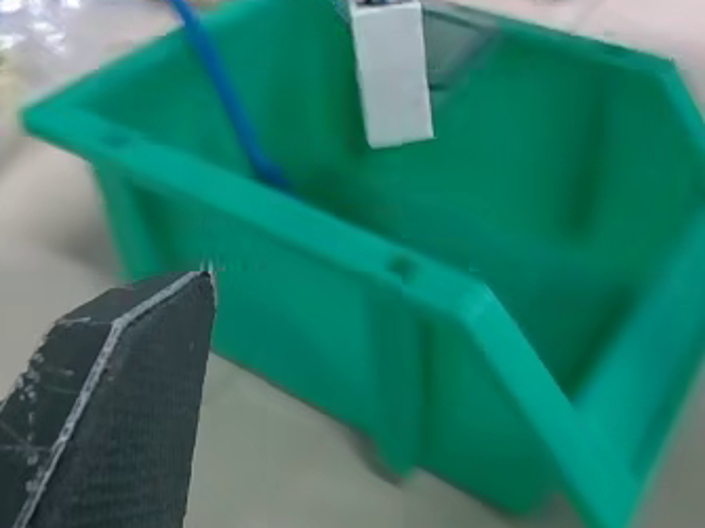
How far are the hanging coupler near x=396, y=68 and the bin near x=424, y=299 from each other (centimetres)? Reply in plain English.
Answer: About 7.5 centimeters.
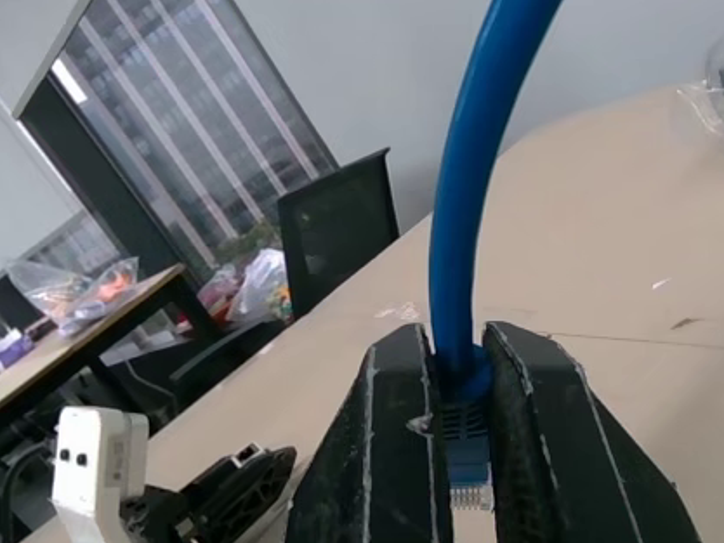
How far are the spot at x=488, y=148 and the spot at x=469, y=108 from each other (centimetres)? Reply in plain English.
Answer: About 0.5 centimeters.
